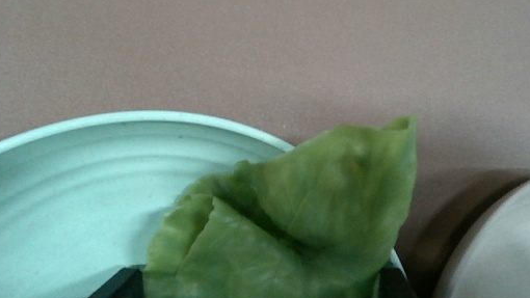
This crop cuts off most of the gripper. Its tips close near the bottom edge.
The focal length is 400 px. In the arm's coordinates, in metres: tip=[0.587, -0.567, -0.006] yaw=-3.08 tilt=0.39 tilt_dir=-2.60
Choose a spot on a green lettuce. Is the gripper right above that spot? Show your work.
Green lettuce: pixel (289, 260)
Spot straight below the gripper: (261, 286)
Offset right in the image ≈ 0.002 m
Offset up in the image ≈ 0.017 m
Image right, in the arm's axes = (cos(yaw), sin(yaw)) = (cos(-3.08), sin(-3.08)) = (-0.998, -0.062)
Image up, in the arm's axes = (-sin(yaw), cos(yaw)) = (0.062, -0.998)
Move = offset right × image right + offset up × image up = 0.002 × (-0.998, -0.062) + 0.017 × (0.062, -0.998) = (-0.001, -0.017) m
Goal = tip + move = (0.587, -0.567) + (-0.001, -0.017) = (0.586, -0.584) m
Length of the move = √((-0.001)² + (-0.017)²) = 0.017 m
Lined up (within 0.02 m)? 0.017 < 0.02, so yes
